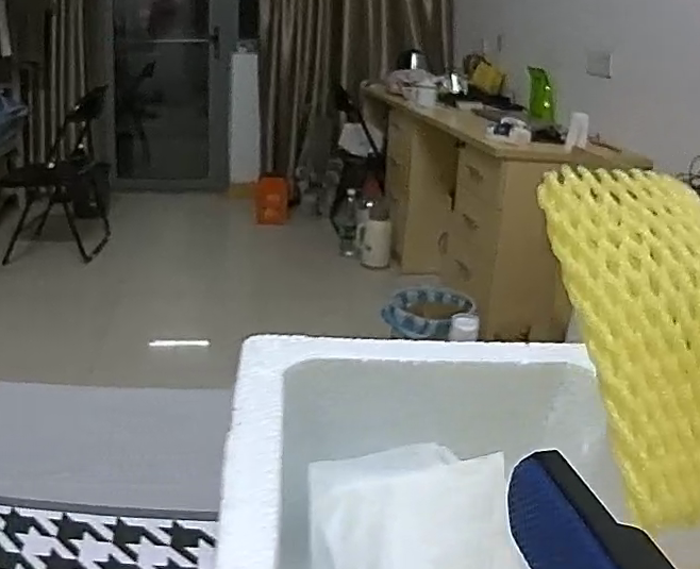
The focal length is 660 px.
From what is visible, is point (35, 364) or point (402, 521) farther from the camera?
point (35, 364)

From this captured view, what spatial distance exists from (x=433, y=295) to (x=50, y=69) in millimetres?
2603

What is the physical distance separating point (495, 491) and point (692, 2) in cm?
192.0

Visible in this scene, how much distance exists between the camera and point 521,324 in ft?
6.42

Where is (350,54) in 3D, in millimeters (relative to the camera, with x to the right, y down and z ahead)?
(30, -1306, 3599)

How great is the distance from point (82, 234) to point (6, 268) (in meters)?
0.52

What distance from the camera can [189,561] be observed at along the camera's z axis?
0.35 meters

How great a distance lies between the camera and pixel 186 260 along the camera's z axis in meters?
2.83

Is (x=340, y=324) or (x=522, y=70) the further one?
(x=522, y=70)

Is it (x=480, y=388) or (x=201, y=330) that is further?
(x=201, y=330)

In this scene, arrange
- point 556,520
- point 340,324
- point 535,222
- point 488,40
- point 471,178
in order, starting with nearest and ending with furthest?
point 556,520 → point 535,222 → point 471,178 → point 340,324 → point 488,40

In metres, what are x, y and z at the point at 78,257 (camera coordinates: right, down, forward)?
(-1.205, -0.116, 2.745)

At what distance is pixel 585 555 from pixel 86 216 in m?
3.50

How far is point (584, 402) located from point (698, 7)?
1.84 meters

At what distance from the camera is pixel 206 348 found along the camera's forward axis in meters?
2.10

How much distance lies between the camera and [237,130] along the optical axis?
3.72 metres

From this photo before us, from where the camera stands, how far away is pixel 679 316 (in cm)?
16.9

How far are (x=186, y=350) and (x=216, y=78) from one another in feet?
7.03

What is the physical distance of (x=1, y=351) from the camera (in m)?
1.92

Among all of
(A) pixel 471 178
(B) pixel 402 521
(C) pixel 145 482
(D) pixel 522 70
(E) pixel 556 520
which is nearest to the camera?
(E) pixel 556 520

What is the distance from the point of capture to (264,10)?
11.251ft

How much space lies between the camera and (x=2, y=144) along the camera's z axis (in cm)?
290.7

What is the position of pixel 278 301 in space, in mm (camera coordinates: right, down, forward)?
(-273, 66, 2494)
